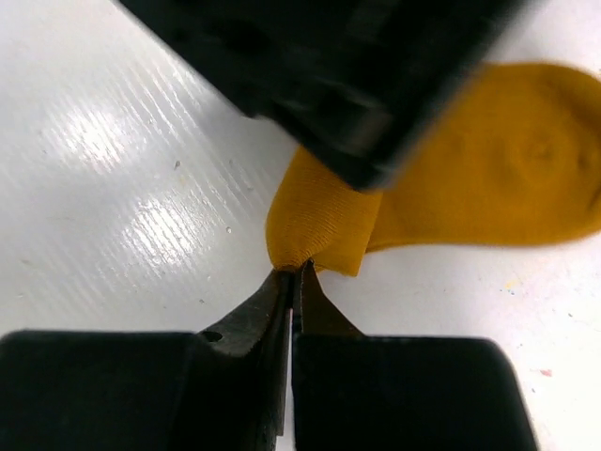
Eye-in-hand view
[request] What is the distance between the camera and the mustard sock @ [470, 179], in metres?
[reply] 0.168 metres
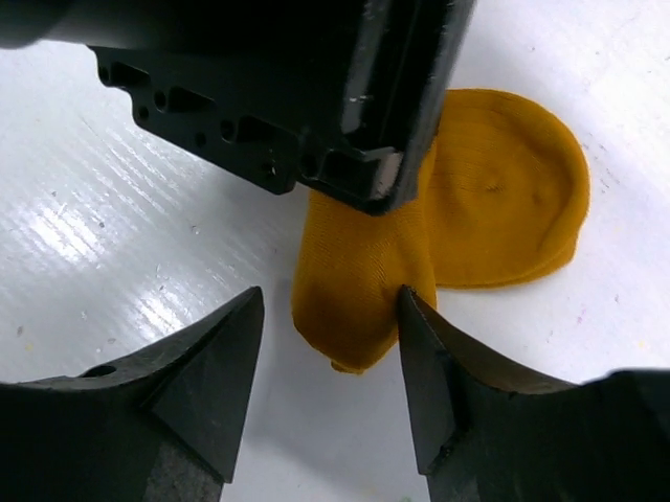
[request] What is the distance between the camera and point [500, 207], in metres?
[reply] 0.172 metres
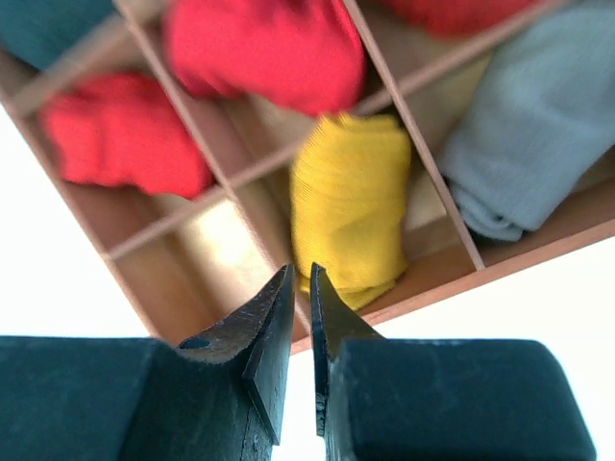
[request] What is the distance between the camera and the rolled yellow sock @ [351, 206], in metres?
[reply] 0.162 metres
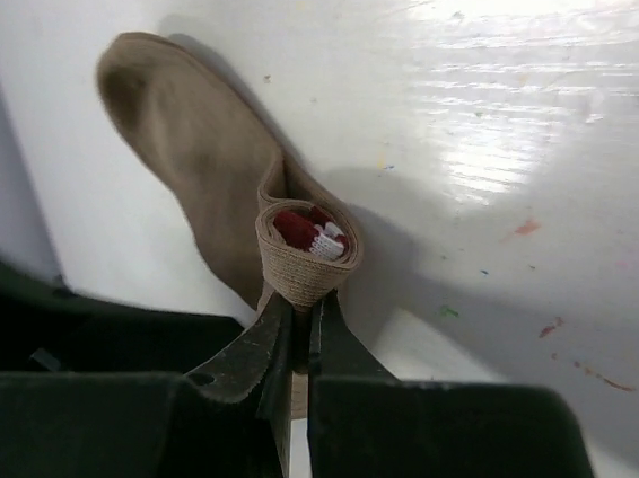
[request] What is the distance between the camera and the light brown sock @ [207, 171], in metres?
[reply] 0.205 metres
